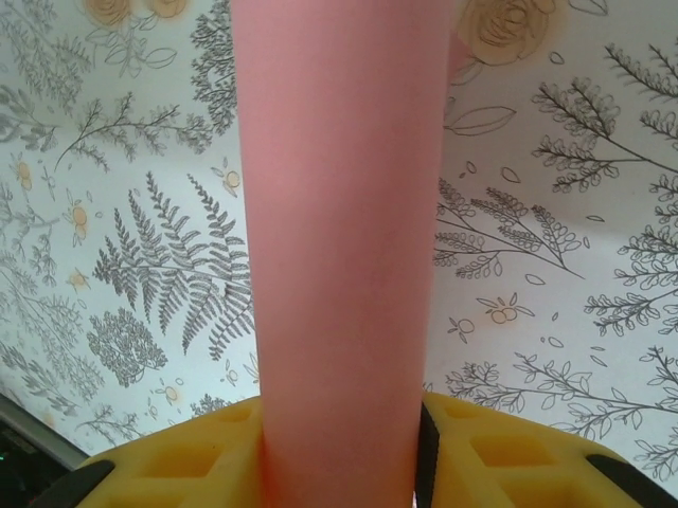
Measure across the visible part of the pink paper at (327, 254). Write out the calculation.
True span ~ 3.2 cm
Endpoints: (250, 254), (431, 254)
Apparent span = 431 - 250 = 181 px
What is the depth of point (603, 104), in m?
0.122
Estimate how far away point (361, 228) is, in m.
0.064
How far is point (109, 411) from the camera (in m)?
0.289
